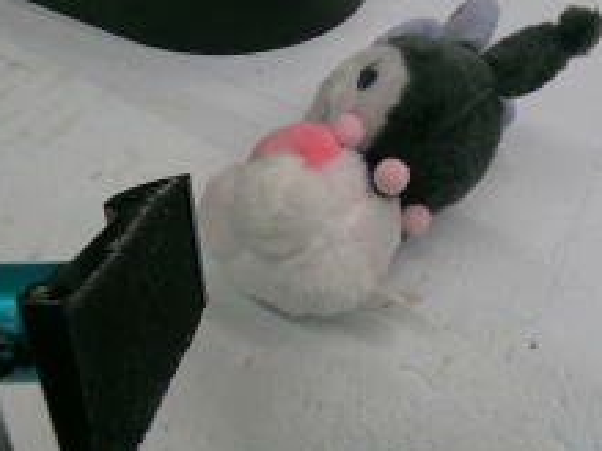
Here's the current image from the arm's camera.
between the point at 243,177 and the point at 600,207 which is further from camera point at 600,207
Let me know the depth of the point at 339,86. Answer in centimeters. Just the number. 18.1
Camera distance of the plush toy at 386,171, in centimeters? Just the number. 16.4
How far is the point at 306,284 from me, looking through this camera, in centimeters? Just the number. 16.0
